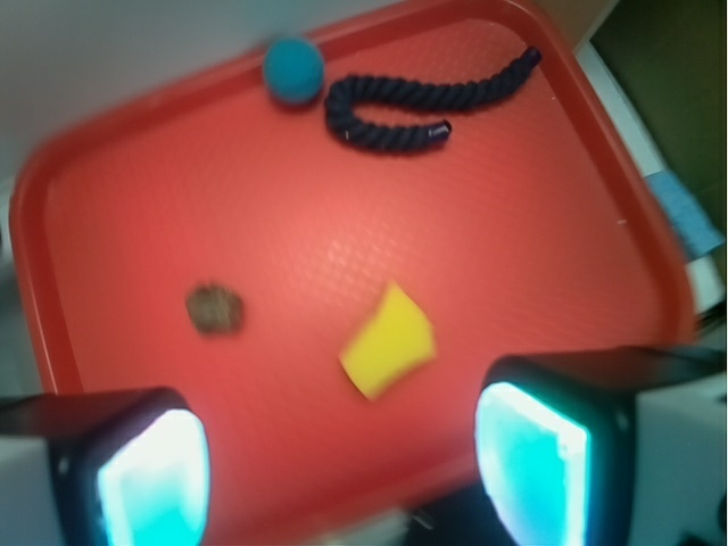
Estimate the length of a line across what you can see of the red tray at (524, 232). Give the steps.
True size: about 30.9 cm
Opposite edges: (255, 53), (432, 495)
Apparent size = sqrt((432 - 255)^2 + (495 - 53)^2) = 476 px
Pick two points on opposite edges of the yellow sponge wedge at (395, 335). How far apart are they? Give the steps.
True size: about 5.7 cm
Opposite edges: (351, 380), (421, 310)
Apparent size = sqrt((421 - 351)^2 + (380 - 310)^2) = 99 px
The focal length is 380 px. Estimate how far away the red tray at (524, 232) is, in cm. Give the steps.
Distance = focal length * true size / apparent size = 380 * 30.9 / 476 = 24.7 cm
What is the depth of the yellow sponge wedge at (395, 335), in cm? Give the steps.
Distance = focal length * true size / apparent size = 380 * 5.7 / 99 = 21.9 cm
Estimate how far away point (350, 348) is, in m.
0.220
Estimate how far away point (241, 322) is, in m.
0.237
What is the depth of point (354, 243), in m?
0.243
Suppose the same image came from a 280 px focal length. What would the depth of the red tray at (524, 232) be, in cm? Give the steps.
Distance = focal length * true size / apparent size = 280 * 30.9 / 476 = 18.2 cm
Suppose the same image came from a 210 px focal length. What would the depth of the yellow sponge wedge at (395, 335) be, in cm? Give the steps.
Distance = focal length * true size / apparent size = 210 * 5.7 / 99 = 12.1 cm
